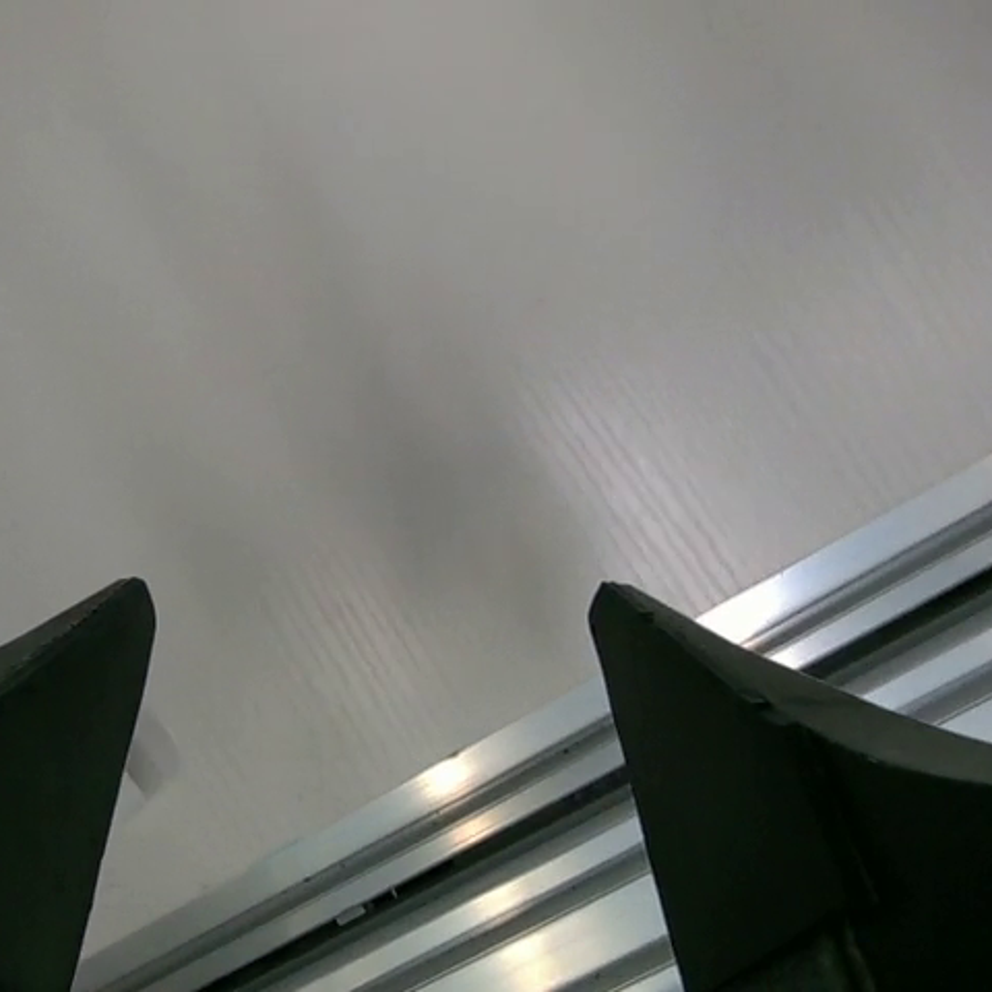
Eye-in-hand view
The forward distance from the fingertips along the gripper's pointing direction to the aluminium rail at pixel [552, 765] is 2.3cm.
With respect to the gripper tips, the lateral displacement of the aluminium rail at pixel [552, 765] is 5.5cm right.
